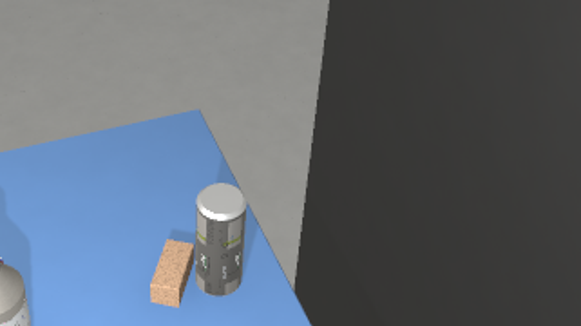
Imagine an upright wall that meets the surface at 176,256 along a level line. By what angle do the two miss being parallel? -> 90°.
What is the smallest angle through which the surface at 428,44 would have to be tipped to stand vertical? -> 0°.
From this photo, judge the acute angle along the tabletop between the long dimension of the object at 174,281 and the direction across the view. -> 80°.
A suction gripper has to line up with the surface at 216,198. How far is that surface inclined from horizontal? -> 0°.
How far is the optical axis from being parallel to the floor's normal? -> 46°.
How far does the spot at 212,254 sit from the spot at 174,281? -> 5.9cm.
